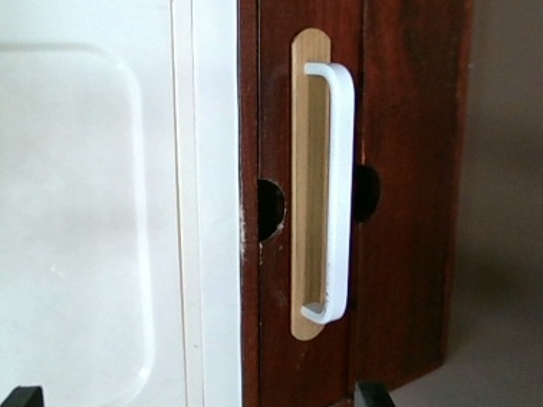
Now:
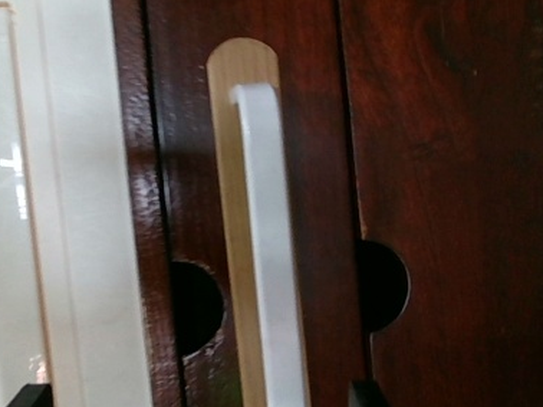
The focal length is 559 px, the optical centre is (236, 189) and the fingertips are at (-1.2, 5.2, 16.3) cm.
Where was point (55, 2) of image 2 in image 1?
out of view
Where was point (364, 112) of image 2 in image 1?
[370, 84]
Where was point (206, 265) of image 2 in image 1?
[277, 181]
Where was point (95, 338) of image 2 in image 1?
[210, 234]
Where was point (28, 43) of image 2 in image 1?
[181, 17]
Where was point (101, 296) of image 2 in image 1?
[216, 204]
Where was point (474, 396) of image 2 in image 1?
[403, 258]
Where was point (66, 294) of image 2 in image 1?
[194, 203]
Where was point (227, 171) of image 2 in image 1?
[299, 119]
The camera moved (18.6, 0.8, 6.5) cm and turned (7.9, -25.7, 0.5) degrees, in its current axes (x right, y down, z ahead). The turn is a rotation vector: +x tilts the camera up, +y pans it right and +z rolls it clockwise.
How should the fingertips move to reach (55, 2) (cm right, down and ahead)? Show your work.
Match in image 1: out of view, so can't triangulate
Depth by eye ≈ 22.2 cm
Right of the camera = (x - centre x) * depth / focal length = (55 - 236) * 22.2 / 559 = -7.2 cm
Down from the camera = (y - centre y) * depth / focal length = (2 - 189) * 22.2 / 559 = -7.4 cm
Offset = (right, down, depth) - fingertips = (-7.2, -7.4, 22.2) - (-1.2, 5.2, 16.3) = (-6.0, -12.6, 5.9) cm
Would closing now pinch that exact spot? no
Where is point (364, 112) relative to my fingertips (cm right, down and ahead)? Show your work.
Match in image 1: (370, 84)
Lens distortion: small
With the camera's turn undone = (370, 84) rotated by (-7.9, 25.7, -0.5) degrees = (685, 145)
Disparity in x = 685 - 364 = 321 px
Pixels from centre = 685 - 236 = 449 px
Depth = (focal length * move right - pixels from centre * move ahead) / disparity = (559 * 18.6 - 449 * 6.5) / 321 = (10397.4 - 2918.5) / 321 = 7478.9 / 321 = 23.3 cm
Right of the camera = (x - centre x) * depth / focal length = (364 - 236) * 23.3 / 559 = 5.3 cm
Down from the camera = (y - centre y) * depth / focal length = (112 - 189) * 23.3 / 559 = -3.2 cm
Offset = (right, down, depth) - fingertips = (5.3, -3.2, 23.3) - (-1.2, 5.2, 16.3) = (6.5, -8.4, 7.0) cm
Would closing now pinch that exact spot? no
